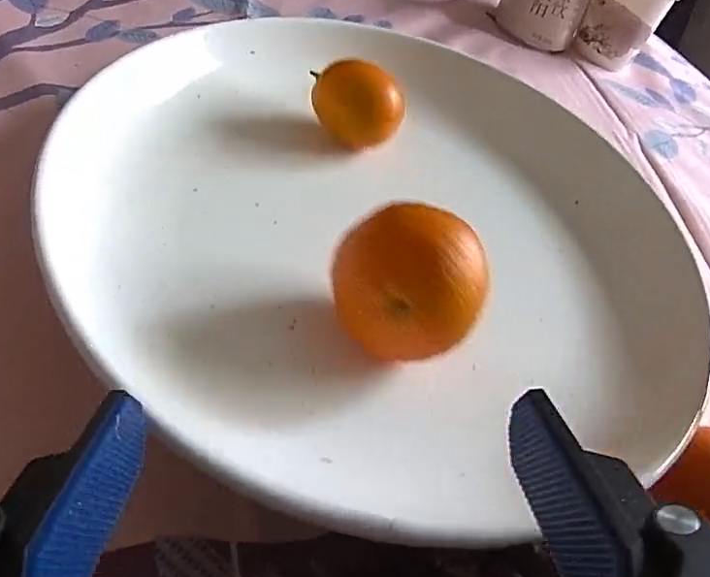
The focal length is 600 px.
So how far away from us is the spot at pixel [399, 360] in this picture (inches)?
7.1 inches
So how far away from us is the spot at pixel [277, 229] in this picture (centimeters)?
21.8 centimeters
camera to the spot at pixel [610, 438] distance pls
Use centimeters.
17.8 centimeters
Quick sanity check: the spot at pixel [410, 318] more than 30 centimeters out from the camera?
no
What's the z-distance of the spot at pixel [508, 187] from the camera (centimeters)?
27.2 centimeters
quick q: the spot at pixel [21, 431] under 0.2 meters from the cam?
yes
